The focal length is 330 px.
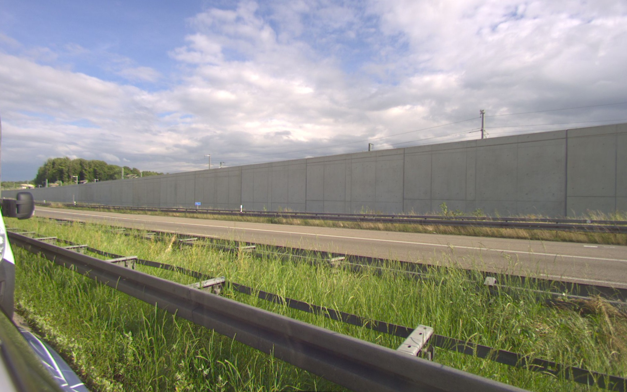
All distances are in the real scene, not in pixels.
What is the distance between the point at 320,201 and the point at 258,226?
9.08 metres

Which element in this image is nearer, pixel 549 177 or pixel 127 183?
pixel 549 177

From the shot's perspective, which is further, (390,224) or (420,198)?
(420,198)

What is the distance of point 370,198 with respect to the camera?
89.6ft

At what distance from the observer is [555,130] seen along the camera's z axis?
19.4 m

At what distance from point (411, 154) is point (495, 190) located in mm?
6331

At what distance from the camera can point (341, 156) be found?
29.2 meters

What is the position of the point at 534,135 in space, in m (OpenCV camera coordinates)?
(13.90, -3.56, 20.05)

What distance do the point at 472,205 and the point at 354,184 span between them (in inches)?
376

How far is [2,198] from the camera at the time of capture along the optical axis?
4023 mm

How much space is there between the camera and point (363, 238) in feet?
48.5

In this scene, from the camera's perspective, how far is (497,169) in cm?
2133

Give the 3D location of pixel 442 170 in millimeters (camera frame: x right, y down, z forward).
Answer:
(9715, -1726, 23573)

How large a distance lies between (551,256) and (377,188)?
17.4 meters

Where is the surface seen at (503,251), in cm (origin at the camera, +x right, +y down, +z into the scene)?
(644, 181, 1080)

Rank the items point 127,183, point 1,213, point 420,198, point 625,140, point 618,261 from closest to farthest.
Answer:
point 1,213, point 618,261, point 625,140, point 420,198, point 127,183

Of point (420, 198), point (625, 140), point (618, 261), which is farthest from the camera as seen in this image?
point (420, 198)

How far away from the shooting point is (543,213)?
19.7 meters

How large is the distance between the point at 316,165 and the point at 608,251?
22.6m

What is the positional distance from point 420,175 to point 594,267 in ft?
56.1

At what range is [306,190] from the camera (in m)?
31.7

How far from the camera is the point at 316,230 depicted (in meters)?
19.7

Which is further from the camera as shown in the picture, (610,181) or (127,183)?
(127,183)
